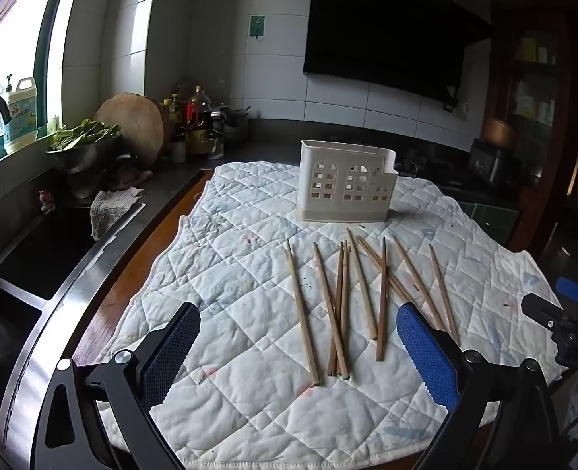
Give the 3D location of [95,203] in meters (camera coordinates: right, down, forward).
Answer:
(-0.523, -0.083, 0.504)

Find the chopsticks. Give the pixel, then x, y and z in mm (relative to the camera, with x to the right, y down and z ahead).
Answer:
[344, 301], at (68, 81, 288)

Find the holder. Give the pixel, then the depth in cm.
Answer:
[345,186], 43.2 cm

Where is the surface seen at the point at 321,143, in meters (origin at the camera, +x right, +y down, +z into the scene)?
(0.060, -0.176, 0.444)

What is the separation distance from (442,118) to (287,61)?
955 mm

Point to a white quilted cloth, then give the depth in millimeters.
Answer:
[232,280], 319 millimeters

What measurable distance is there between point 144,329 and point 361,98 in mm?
1336

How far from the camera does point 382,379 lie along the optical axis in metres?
0.202

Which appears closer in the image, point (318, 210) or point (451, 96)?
point (318, 210)

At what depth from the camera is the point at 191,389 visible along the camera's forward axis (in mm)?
185

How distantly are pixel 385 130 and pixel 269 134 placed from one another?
64.4 centimetres

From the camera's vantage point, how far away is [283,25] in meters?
0.907

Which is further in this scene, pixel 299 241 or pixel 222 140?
pixel 222 140

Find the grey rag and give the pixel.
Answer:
(111, 209)

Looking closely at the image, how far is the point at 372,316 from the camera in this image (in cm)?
26.9

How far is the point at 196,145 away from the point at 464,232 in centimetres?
93.3

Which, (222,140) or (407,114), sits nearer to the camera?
(222,140)

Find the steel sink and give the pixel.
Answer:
(37,257)

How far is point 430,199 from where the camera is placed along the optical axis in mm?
632

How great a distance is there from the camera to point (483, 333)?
236mm

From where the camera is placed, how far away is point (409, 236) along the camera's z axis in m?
0.446

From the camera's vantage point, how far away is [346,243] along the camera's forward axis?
1.305ft
